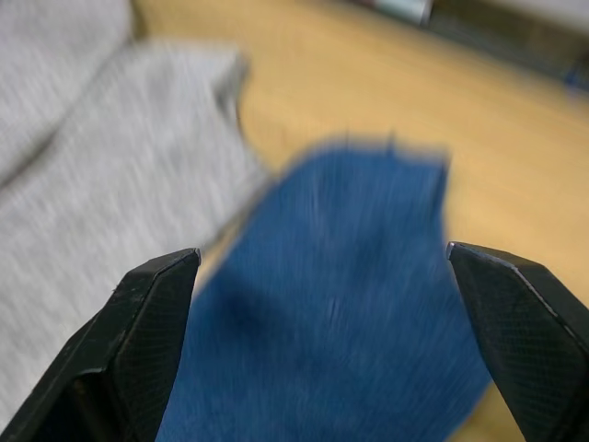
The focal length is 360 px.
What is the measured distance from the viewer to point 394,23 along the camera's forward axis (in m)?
0.23

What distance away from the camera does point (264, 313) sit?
12.8 cm

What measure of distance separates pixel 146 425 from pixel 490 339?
0.08 m

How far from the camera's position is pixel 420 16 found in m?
0.23

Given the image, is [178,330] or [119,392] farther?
[178,330]

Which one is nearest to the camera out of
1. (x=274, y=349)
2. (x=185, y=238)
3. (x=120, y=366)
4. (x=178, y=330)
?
(x=120, y=366)

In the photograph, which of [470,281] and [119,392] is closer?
[119,392]

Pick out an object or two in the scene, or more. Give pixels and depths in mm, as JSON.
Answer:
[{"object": "blue sock", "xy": [340, 304], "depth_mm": 129}]

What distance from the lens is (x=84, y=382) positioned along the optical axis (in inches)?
2.25

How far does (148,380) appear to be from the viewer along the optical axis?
68mm

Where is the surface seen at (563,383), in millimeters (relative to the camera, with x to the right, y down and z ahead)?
(46, 29, 62)

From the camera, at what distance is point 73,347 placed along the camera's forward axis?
2.38 inches

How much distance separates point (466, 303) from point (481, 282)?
11 millimetres

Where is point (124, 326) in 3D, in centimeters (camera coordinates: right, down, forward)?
(-3.0, 1.9, 6.3)

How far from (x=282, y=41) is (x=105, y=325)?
212 mm

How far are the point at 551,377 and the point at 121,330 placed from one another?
7.7 centimetres

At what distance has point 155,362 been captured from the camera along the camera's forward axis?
2.81 inches

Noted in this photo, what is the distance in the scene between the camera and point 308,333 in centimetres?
12.4
